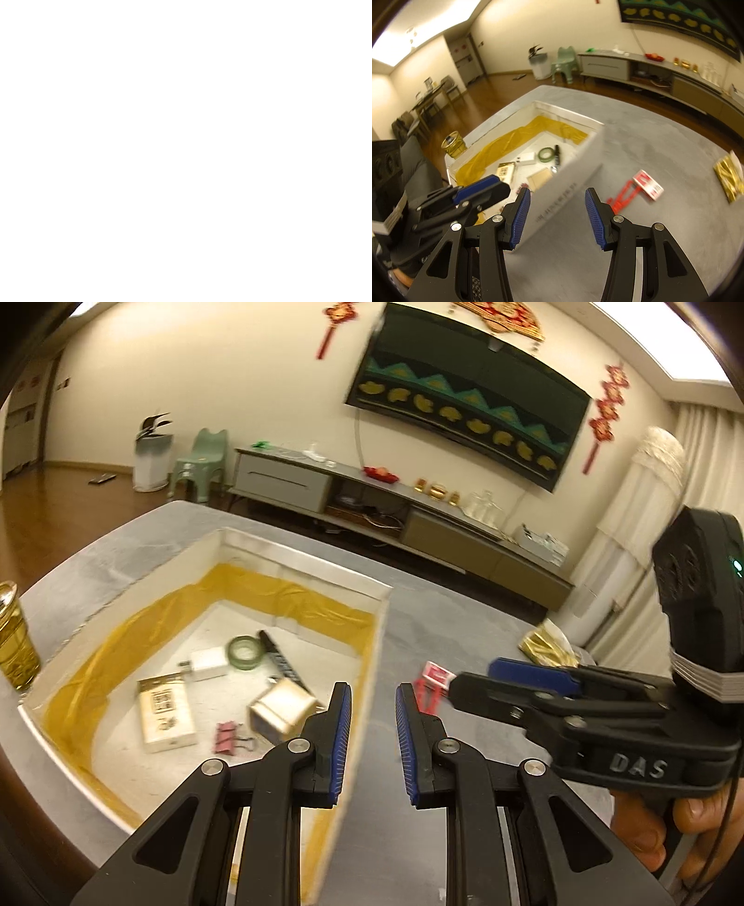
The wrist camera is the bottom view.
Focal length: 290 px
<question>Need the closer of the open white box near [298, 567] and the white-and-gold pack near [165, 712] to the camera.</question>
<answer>white-and-gold pack</answer>
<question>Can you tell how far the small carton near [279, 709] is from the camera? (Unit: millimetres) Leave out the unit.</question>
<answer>231</answer>
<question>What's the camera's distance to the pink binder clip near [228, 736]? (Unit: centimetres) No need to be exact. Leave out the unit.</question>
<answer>22</answer>
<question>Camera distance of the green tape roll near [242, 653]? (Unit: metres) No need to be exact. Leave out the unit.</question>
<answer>0.32</answer>
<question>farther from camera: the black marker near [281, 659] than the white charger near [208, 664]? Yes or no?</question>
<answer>Yes</answer>
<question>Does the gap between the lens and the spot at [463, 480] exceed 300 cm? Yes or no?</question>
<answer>No</answer>
